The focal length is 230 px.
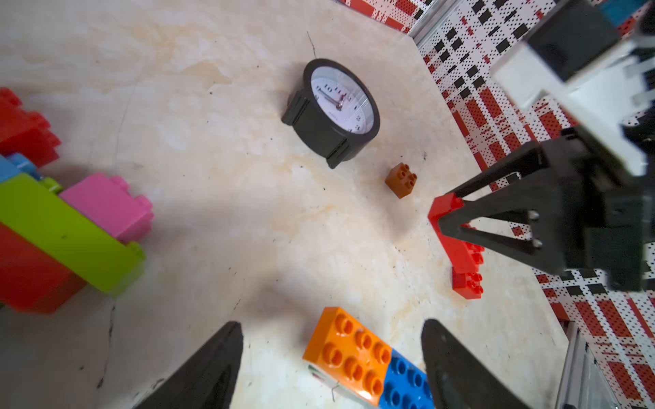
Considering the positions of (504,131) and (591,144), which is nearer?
(591,144)

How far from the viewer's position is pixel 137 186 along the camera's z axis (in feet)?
0.52

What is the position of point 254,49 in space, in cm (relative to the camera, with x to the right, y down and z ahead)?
(-8.8, -16.4, 26.4)

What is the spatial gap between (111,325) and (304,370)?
4.92 inches

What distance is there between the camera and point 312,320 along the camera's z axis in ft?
0.62

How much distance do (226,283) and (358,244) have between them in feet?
0.43

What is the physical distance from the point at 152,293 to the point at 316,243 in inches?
4.91

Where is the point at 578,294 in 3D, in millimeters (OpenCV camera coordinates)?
(521, 182, 482)

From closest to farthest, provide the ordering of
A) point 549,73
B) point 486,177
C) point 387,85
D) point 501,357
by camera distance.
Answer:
point 549,73
point 486,177
point 501,357
point 387,85

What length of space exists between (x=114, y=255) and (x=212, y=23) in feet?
0.80

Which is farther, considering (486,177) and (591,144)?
(486,177)

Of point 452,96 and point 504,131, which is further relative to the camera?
point 452,96

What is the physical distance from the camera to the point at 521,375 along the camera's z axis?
12.65 inches

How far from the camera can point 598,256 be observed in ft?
0.45

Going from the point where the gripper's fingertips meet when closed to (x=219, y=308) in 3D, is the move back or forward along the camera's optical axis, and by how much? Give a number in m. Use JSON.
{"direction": "forward", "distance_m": 0.063}

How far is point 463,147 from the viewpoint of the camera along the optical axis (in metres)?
0.50

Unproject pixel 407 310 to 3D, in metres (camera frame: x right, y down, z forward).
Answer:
(0.083, 0.110, 0.250)

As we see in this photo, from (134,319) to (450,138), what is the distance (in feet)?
1.77

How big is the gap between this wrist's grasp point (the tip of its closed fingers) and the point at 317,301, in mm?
108

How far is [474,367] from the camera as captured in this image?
68 millimetres

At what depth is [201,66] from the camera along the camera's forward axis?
219 mm

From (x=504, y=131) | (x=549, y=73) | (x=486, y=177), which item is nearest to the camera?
(x=549, y=73)

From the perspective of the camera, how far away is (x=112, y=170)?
15.3 centimetres

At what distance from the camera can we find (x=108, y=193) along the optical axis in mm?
123

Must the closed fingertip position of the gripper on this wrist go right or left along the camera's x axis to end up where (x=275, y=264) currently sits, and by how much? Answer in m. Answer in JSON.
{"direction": "left", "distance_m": 0.046}

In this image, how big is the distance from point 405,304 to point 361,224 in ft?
0.31

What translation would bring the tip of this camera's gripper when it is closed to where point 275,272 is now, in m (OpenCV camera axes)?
(-0.045, 0.004, 0.093)
